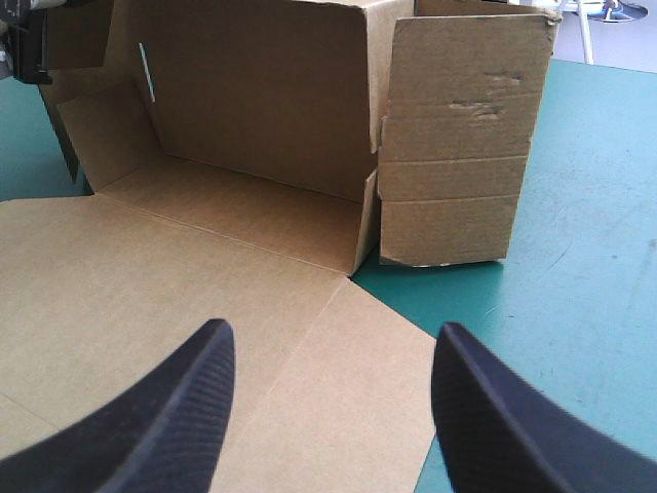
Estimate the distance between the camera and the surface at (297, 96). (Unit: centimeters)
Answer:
43.5 cm
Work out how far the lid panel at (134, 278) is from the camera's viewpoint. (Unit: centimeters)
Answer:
40.2 cm
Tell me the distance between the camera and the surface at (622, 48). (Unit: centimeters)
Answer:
235.7 cm
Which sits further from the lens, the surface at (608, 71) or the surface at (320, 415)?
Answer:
the surface at (608, 71)
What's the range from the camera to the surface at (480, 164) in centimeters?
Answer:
35.4 cm
